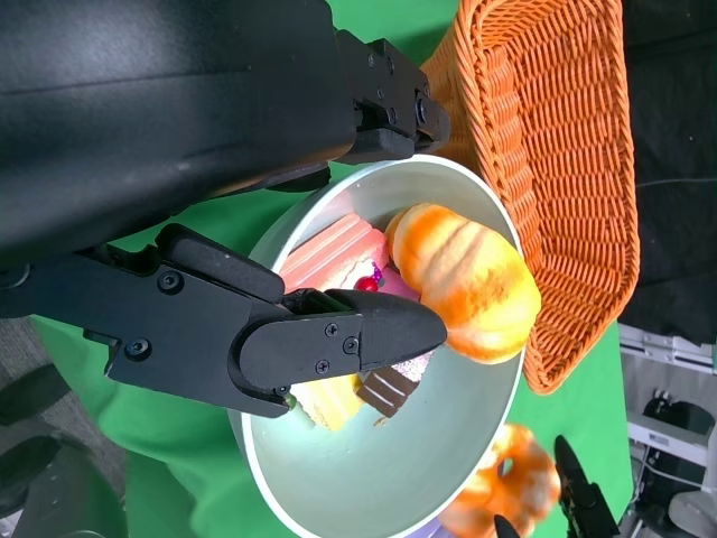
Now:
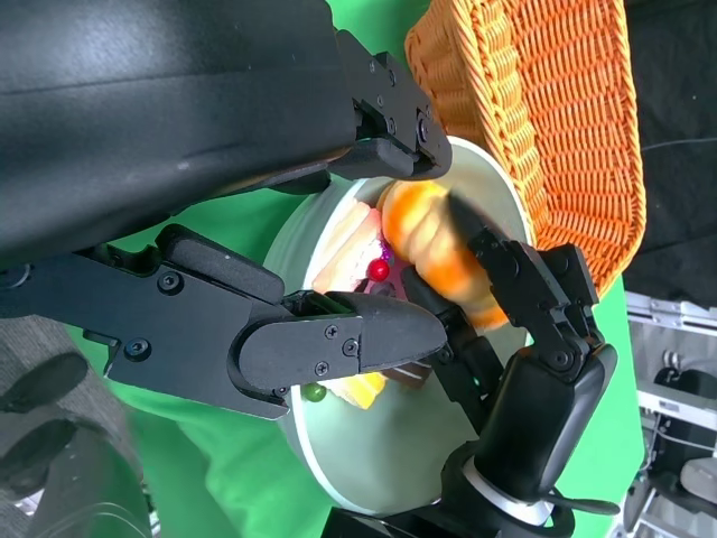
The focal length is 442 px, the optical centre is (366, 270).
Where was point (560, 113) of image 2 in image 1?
[559, 160]
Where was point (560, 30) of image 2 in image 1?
[562, 80]
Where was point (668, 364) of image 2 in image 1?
[658, 397]
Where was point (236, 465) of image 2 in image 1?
[219, 507]
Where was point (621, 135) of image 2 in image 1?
[617, 184]
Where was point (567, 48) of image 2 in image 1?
[568, 98]
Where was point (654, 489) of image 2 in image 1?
[641, 520]
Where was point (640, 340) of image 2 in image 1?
[631, 371]
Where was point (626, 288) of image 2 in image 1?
[620, 322]
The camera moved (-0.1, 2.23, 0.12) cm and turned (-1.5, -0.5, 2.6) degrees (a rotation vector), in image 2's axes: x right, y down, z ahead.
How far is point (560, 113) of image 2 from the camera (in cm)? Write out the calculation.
In image 1: (559, 160)
Lens distortion: small
Corrected for the turn = (559, 160) rotated by (1.5, 0.5, -2.6) degrees = (559, 138)
Parallax in y = 138 − 113 = 25 px
Pixels from centre = 138 − 270 = -132 px
Depth = (focal length × move down − pixels from centre × move ahead) / parallax = (442 × 2.23 − (-132) × 0.12) / 25 = (985.66 − (-15.84)) / 25 = 1001.5 / 25 = 40.1 cm
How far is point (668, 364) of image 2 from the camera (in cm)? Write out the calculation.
In image 1: (658, 397)
Lens distortion: small
Corrected for the turn = (658, 397) rotated by (1.5, 0.5, -2.6) degrees = (667, 372)
Parallax in y = 372 − 364 = 8 px, too small to triangulate
Depth ≈ 190.3 cm
